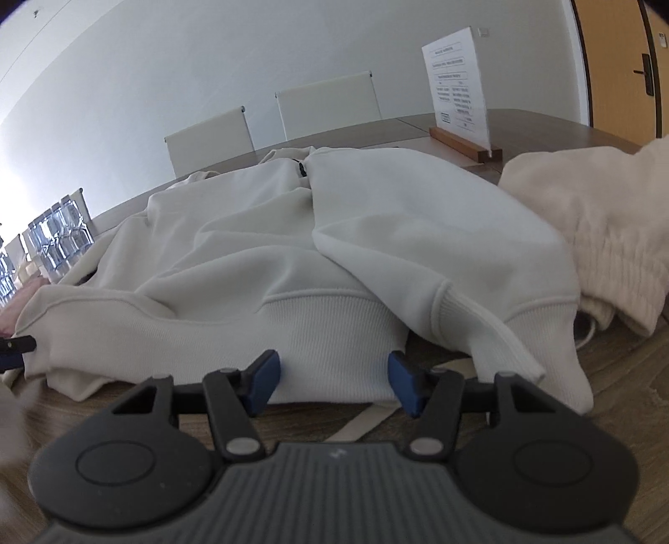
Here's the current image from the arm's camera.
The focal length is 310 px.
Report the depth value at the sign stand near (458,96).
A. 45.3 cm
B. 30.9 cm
A
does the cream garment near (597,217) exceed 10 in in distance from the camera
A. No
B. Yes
A
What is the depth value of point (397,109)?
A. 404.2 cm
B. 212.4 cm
B
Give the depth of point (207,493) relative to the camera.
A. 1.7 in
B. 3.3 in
A
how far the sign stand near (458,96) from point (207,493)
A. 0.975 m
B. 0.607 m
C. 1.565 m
B
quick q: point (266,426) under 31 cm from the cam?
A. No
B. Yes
B
